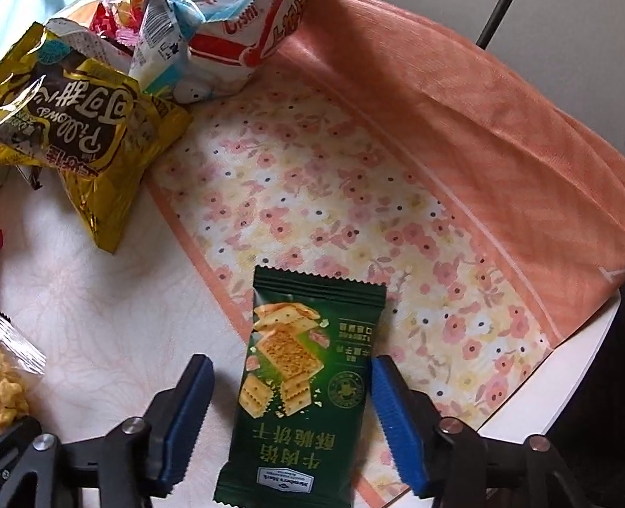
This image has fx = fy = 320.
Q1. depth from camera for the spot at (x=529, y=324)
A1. roughly 10.4cm

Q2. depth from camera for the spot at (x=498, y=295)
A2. roughly 11.0cm

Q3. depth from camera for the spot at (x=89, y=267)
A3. roughly 12.0cm

